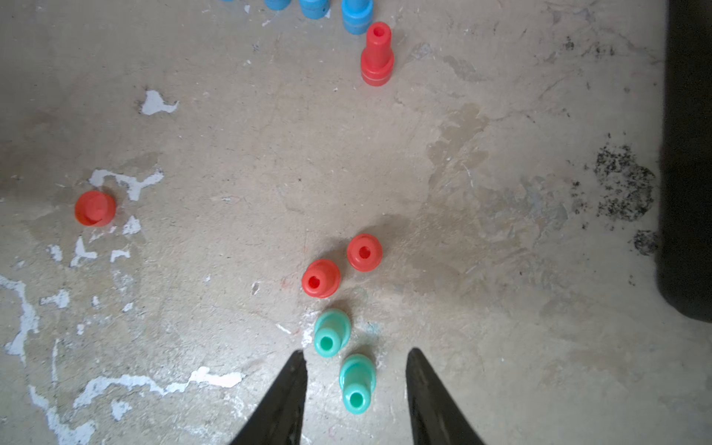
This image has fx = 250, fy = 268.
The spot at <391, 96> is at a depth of 0.209 m.
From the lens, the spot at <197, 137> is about 0.208 m away.
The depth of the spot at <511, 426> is 0.180 m.
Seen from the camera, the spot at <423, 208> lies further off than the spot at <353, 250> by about 0.038 m.
